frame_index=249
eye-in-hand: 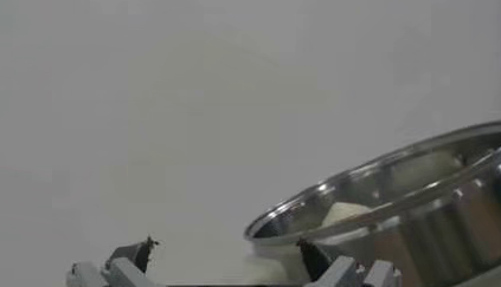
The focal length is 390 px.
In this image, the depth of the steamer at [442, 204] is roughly 30 cm.
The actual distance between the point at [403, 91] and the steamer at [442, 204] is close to 62 cm.
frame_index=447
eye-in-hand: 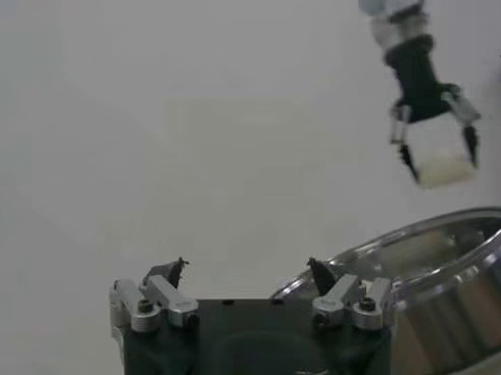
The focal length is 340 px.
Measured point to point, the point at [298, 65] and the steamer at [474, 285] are 67 cm apart.
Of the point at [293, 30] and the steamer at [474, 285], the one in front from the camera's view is the steamer at [474, 285].
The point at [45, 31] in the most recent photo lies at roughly 69 cm from the camera.
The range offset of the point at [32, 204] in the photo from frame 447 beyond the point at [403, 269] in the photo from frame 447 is 14 cm.
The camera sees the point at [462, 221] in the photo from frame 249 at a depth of 30 cm.
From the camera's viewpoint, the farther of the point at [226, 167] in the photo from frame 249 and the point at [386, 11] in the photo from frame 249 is the point at [386, 11] in the photo from frame 249.
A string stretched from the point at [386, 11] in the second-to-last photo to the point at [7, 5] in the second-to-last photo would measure 75 cm.
